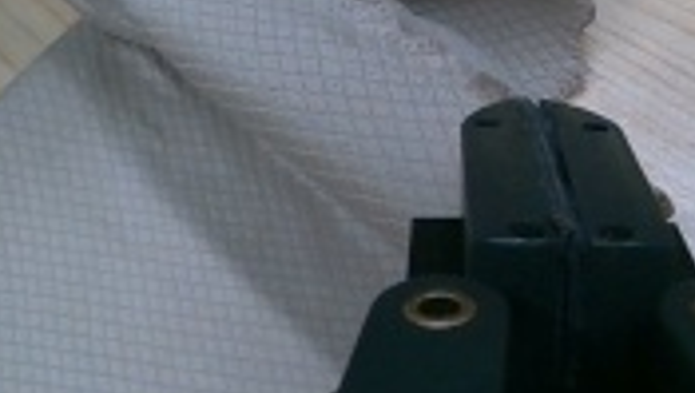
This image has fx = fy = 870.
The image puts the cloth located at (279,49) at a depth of 5 inches.
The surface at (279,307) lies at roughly 7 inches from the camera.
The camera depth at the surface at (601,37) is 7 inches.
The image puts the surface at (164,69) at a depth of 8 inches.
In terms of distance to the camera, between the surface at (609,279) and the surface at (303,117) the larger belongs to the surface at (303,117).
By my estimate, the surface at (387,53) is 5 inches from the camera.
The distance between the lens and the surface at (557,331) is 3 inches.
